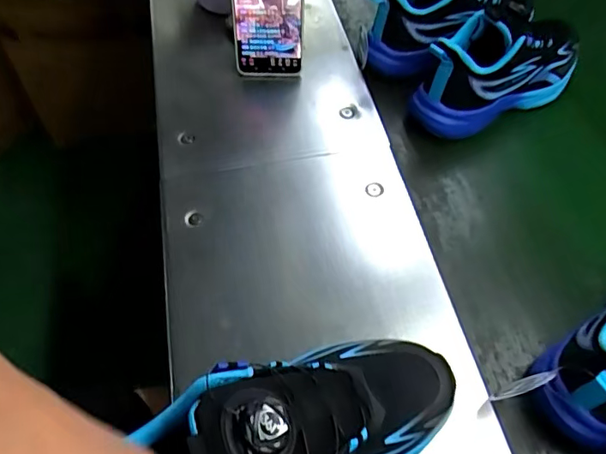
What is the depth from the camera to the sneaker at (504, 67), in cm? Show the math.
Opposite edges: (409, 106), (576, 36)
Actual size across the view ~ 19.9 cm
Size in pixels = sqrt((576 - 409)**2 + (106 - 36)**2) = 181 px
Focal length ~ 510 px
Distance = focal length * actual size / size in pixels = 510 * 19.9 / 181 = 56.1 cm
